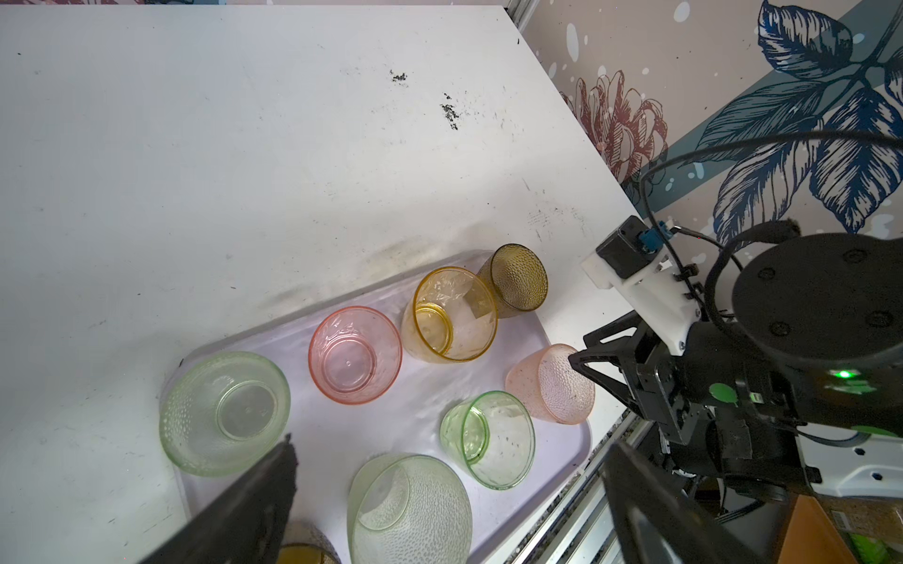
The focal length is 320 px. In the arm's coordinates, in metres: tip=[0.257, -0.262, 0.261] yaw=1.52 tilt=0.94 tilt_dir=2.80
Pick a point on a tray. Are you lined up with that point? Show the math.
Tray: at (340, 435)
Spot straight below the gripper: (349, 438)
Offset right in the image ≈ -0.009 m
Offset up in the image ≈ 0.002 m
Image right, in the arm's axes = (cos(yaw), sin(yaw)) = (cos(1.52), sin(1.52)) = (0.051, 0.999)
Image up, in the arm's axes = (-sin(yaw), cos(yaw)) = (-0.999, 0.051)
Move = offset right × image right + offset up × image up = -0.009 × (0.051, 0.999) + 0.002 × (-0.999, 0.051) = (-0.002, -0.009) m
Target = tip + move = (0.257, -0.262) + (-0.002, -0.009) = (0.255, -0.271) m
Distance to move = √((-0.002)² + (-0.009)²) = 0.009 m
Lined up (within 0.02 m)? 0.009 < 0.02, so yes
